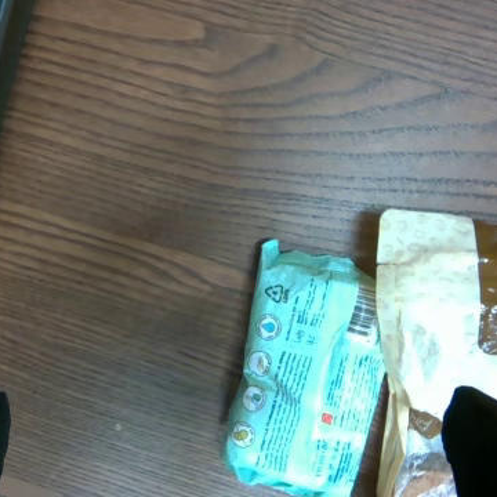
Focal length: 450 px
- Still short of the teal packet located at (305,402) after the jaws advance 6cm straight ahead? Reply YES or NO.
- YES.
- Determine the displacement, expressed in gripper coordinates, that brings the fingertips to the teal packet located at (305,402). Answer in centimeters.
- Right by 4.4cm, down by 9.6cm and forward by 9.8cm.
